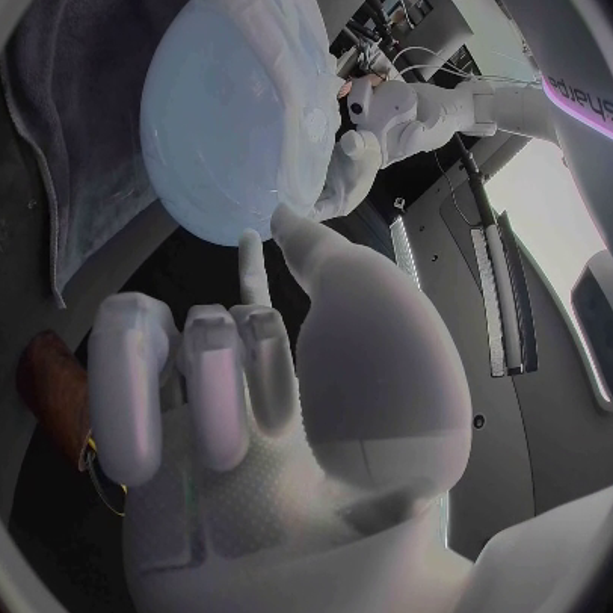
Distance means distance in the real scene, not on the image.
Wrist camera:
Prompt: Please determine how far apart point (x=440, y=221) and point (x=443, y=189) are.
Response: 1.6 feet

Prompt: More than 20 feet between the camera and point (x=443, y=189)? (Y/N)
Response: N

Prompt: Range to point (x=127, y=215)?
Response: 0.6 feet

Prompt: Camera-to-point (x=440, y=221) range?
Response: 6.6 feet

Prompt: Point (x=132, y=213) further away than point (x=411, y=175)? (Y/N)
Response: N

